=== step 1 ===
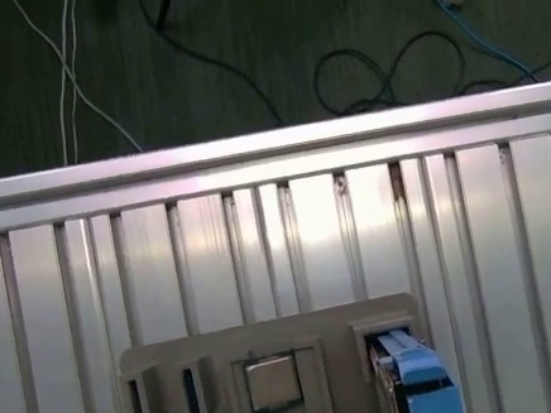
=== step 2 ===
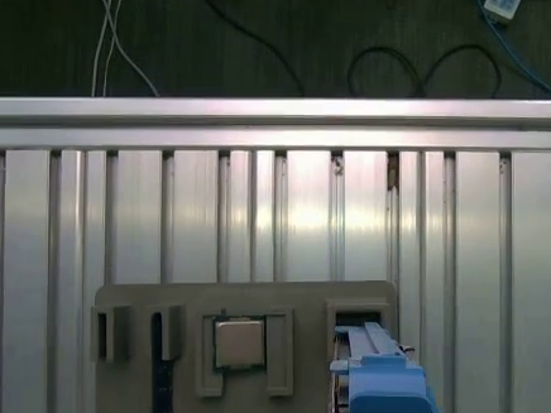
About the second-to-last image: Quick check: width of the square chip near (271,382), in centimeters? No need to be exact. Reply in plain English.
It's about 3 centimetres across.

